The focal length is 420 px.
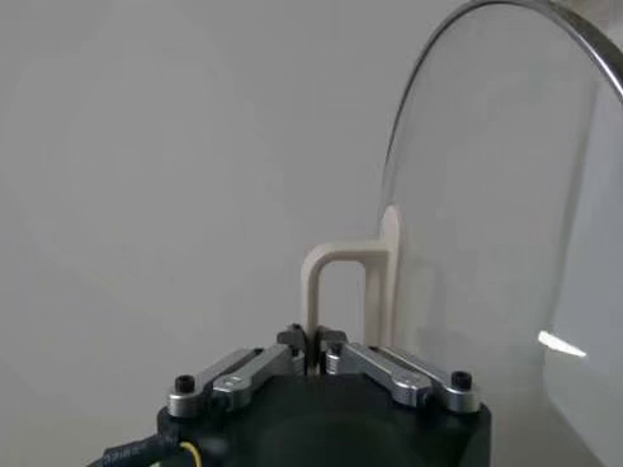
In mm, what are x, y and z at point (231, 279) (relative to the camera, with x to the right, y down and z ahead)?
(-118, 68, 607)

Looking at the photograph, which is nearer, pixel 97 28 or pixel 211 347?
pixel 97 28

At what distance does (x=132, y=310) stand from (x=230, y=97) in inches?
13.80

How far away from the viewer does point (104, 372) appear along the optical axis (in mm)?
651

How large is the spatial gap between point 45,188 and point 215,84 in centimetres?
29.6

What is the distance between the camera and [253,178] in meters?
0.572

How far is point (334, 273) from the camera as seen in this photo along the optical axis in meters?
0.605

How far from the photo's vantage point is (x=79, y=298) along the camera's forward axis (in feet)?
2.043

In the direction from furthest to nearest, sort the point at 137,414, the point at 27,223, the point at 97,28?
the point at 137,414 > the point at 27,223 > the point at 97,28

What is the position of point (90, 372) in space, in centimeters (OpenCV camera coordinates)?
(-35.9, 22.5, 65.1)

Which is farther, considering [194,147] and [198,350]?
[198,350]

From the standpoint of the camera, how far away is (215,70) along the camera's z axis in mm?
540

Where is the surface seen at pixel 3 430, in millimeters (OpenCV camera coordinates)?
(-535, 342, 682)

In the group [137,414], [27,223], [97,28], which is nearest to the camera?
[97,28]

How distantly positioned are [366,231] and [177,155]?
28.3 cm

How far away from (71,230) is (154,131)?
0.199m

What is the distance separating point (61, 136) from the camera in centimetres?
56.8

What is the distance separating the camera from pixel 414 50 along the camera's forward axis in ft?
1.734

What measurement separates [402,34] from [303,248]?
0.992 feet

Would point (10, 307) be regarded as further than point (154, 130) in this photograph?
Yes

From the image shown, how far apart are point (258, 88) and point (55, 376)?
0.563 meters

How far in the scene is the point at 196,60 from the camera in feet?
1.764

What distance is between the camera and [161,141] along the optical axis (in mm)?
564
